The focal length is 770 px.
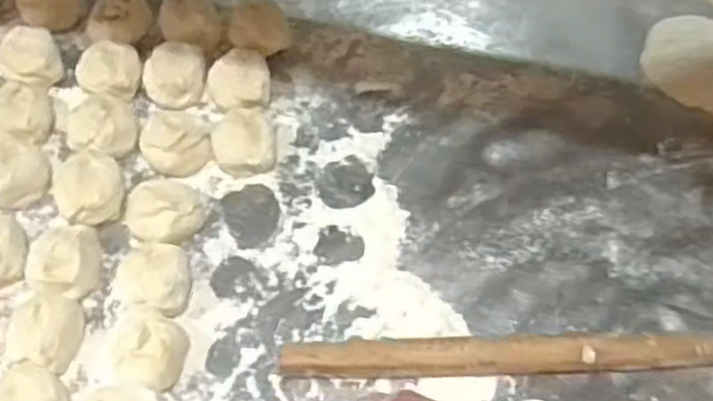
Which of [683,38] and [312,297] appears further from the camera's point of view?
[683,38]

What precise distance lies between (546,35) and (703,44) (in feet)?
0.41

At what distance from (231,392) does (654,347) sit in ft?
0.95

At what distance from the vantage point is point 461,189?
0.60 metres

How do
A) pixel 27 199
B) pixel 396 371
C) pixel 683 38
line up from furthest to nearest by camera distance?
pixel 683 38 > pixel 27 199 > pixel 396 371

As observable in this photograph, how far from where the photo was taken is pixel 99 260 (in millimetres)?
558

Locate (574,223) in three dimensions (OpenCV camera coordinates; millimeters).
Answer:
(166, 17, 590)

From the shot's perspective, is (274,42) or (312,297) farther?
(274,42)

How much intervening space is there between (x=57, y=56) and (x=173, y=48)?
97mm

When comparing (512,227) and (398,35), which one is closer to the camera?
(512,227)

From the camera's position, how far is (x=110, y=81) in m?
0.60

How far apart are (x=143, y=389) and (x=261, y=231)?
0.486ft

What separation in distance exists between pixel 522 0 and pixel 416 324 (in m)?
0.31

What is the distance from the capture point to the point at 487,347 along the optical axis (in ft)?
1.70

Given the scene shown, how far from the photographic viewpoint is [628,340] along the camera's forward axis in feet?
1.72

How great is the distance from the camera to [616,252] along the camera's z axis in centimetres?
58.1

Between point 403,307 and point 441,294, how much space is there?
0.096 ft

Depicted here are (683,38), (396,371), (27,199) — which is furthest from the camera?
(683,38)

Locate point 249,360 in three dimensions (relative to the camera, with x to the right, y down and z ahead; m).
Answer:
(-0.074, 0.111, 0.533)

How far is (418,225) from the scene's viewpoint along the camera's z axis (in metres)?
0.59

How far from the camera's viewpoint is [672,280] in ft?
1.87

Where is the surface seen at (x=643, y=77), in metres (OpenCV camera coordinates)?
(0.239, -0.103, 0.648)

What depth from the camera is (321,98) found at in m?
0.64
